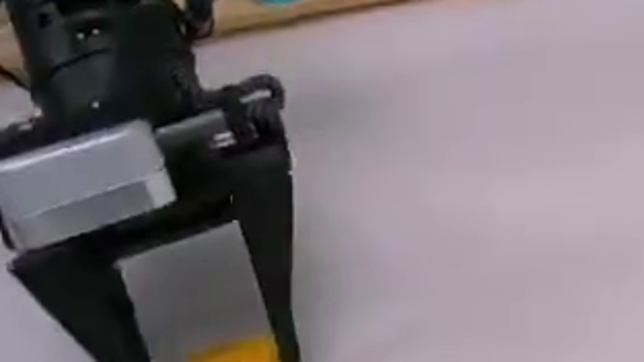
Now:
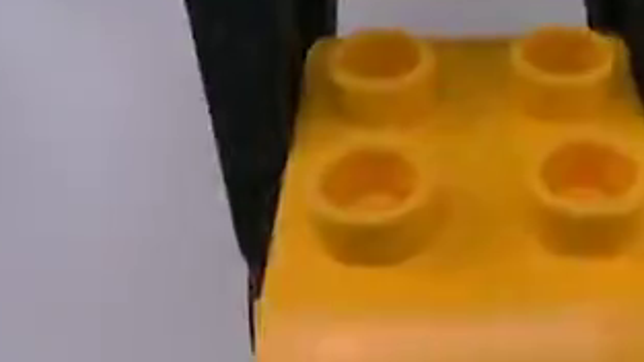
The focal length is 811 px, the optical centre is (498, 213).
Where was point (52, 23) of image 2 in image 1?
out of view
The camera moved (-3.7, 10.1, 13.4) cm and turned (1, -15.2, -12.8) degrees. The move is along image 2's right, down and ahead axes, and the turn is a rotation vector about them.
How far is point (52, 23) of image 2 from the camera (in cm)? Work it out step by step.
Match in image 1: out of view, so can't triangulate
Depth by eye ≈ 19.5 cm
